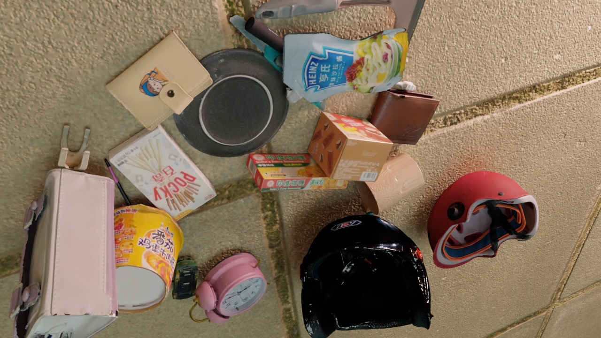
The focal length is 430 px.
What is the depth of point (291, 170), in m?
0.705
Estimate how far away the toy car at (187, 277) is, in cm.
77.9
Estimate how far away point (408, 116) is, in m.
0.759
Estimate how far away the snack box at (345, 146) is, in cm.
72.0
